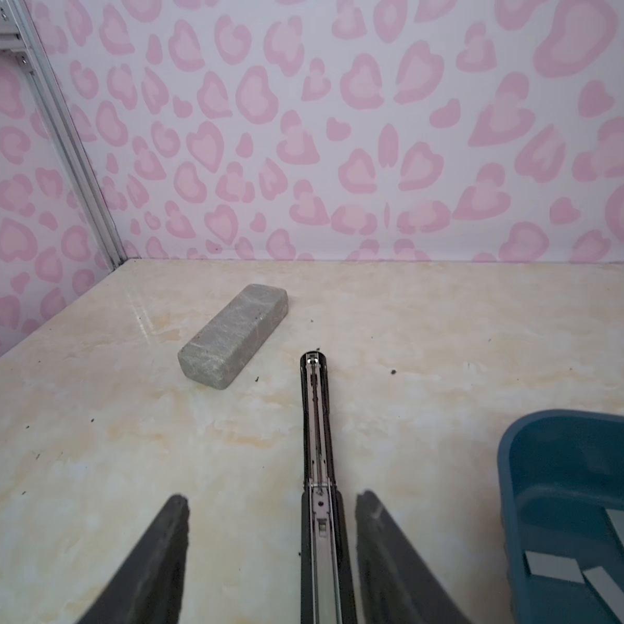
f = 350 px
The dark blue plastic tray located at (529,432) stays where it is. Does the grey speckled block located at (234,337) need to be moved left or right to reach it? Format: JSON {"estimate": "right"}
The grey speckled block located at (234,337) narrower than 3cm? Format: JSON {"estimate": false}
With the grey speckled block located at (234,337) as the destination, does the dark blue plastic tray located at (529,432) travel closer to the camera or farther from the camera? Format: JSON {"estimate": "farther"}
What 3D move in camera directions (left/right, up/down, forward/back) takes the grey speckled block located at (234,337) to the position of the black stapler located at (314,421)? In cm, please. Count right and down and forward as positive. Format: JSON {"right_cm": 8.1, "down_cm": 6.3, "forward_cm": -10.4}
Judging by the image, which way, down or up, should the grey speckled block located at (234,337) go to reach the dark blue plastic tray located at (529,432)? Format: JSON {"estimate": "down"}
